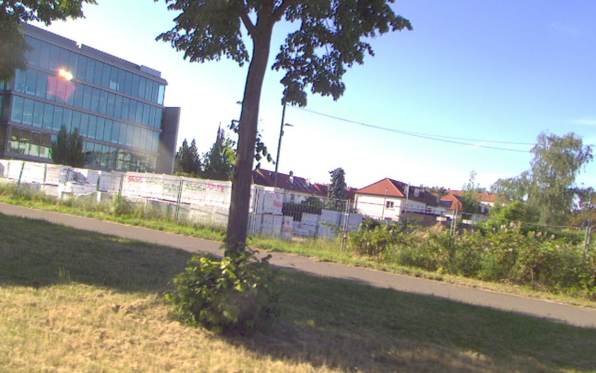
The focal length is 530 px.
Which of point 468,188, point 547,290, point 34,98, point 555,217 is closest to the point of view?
point 547,290

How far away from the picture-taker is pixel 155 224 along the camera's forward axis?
67.9ft

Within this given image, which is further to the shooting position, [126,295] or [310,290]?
[310,290]

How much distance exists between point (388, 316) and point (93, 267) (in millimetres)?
5681

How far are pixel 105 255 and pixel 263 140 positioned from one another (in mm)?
6557

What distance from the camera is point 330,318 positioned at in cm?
806

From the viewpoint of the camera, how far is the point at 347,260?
641 inches

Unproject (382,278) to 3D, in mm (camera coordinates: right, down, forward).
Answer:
(2215, 2337, 14037)

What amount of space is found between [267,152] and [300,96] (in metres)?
1.86

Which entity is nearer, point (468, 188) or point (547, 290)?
point (547, 290)

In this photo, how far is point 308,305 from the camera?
886 cm

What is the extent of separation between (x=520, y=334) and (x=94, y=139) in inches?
2724

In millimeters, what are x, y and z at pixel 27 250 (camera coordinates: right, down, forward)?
(-5995, 1360, 11348)

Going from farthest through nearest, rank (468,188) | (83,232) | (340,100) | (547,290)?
(468,188), (83,232), (547,290), (340,100)

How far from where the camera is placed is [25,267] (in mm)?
9555

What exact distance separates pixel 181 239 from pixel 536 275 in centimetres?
1121

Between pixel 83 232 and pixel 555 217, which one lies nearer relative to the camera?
pixel 83 232

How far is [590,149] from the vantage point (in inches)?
2026

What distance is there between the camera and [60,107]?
6545cm

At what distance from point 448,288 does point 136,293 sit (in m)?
8.32

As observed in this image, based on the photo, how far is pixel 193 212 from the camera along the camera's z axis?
69.4ft

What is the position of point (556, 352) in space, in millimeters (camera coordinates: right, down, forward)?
(3661, 2276, 7650)

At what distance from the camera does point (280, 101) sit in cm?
842
